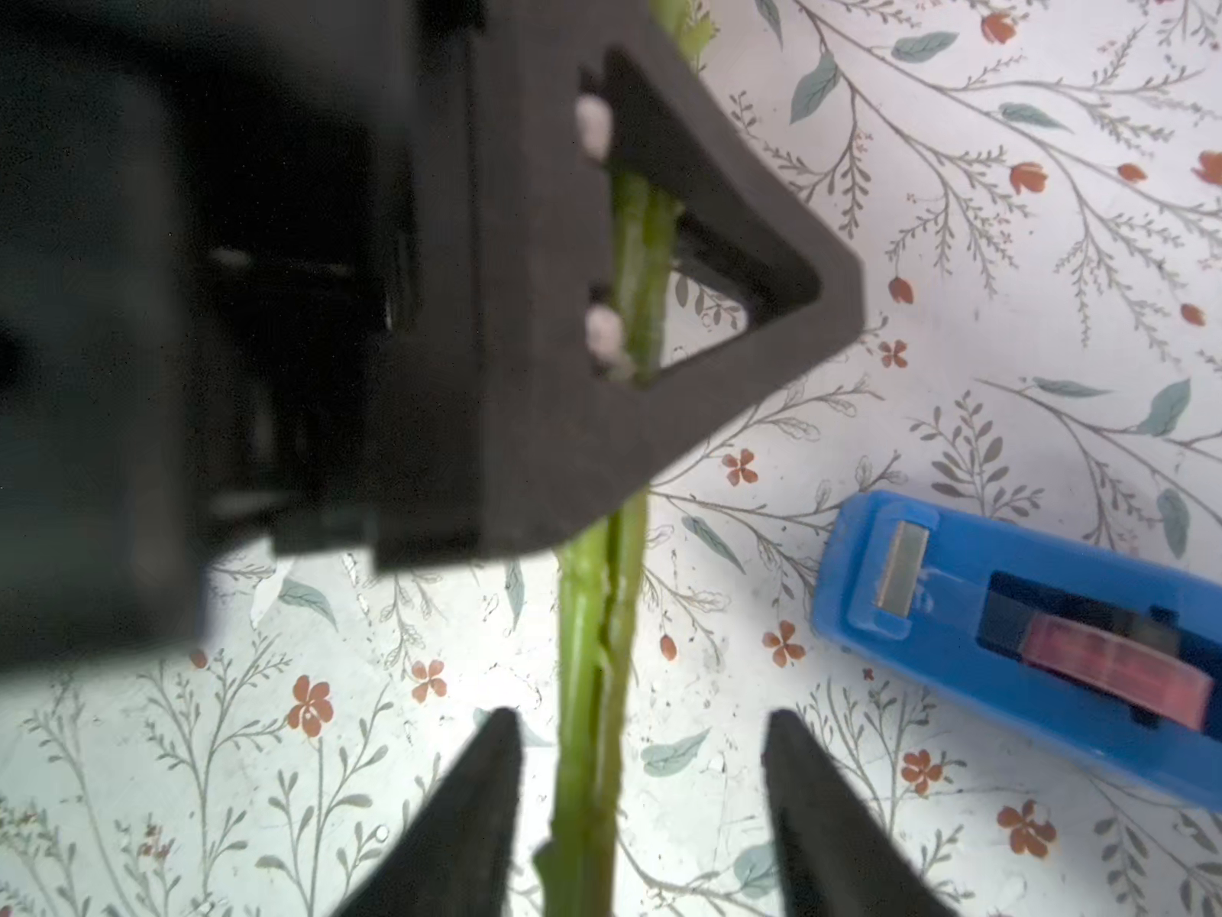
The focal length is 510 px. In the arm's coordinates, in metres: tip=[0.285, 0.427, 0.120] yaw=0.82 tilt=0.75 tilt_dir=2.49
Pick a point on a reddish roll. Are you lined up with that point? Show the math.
Reddish roll: at (1105, 668)
Going straight down, the gripper lands at: (646, 741)
Offset right in the picture ≈ 0.114 m
Offset up in the picture ≈ 0.009 m
Picture right, in the arm's axes = (cos(yaw), sin(yaw)) = (cos(0.82), sin(0.82)) = (0.682, 0.731)
Picture up, in the arm's axes = (-sin(yaw), cos(yaw)) = (-0.731, 0.682)
Move = offset right × picture right + offset up × picture up = 0.114 × (0.682, 0.731) + 0.009 × (-0.731, 0.682) = (0.071, 0.089) m
Goal = tip + move = (0.285, 0.427) + (0.071, 0.089) = (0.356, 0.516) m
Distance to move = √(0.071² + 0.089²) = 0.114 m
Lined up (within 0.02 m)? 0.114 ≥ 0.02, so no
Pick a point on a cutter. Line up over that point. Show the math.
Cutter: at (900, 566)
Going straight down, the gripper lands at: (646, 741)
Offset right in the picture ≈ 0.071 m
Offset up in the picture ≈ 0.034 m
Picture right, in the arm's axes = (cos(yaw), sin(yaw)) = (cos(0.82), sin(0.82)) = (0.682, 0.731)
Picture up, in the arm's axes = (-sin(yaw), cos(yaw)) = (-0.731, 0.682)
Move = offset right × picture right + offset up × picture up = 0.071 × (0.682, 0.731) + 0.034 × (-0.731, 0.682) = (0.024, 0.075) m
Goal = tip + move = (0.285, 0.427) + (0.024, 0.075) = (0.309, 0.502) m
Distance to move = √(0.024² + 0.075²) = 0.079 m
Lined up before moving (within 0.02 m)? 0.079 ≥ 0.02, so no
